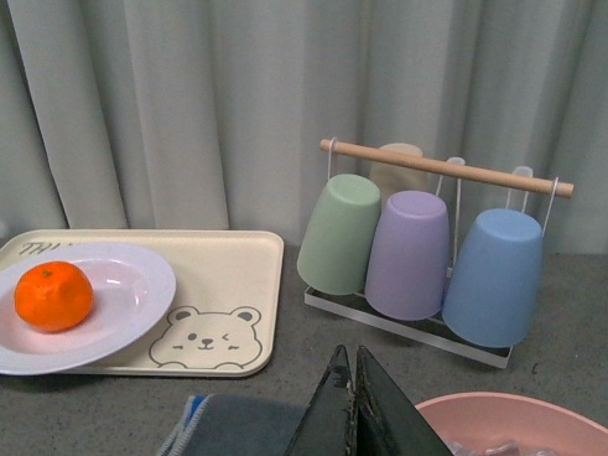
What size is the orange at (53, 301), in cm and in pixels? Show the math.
Actual span ≈ 7.3 cm
Edge pixels: (53, 262), (53, 331)
Span in pixels = 331 - 262 = 69 px
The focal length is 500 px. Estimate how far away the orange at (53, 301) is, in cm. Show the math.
Depth = focal length · actual span / span in pixels = 500 · 7.3 / 69 = 52.9 cm
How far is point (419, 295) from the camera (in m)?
0.451
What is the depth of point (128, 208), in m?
0.703
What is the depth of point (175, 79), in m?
0.565
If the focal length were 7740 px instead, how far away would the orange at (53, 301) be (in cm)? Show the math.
Depth = focal length · actual span / span in pixels = 7740 · 7.3 / 69 = 818.9 cm
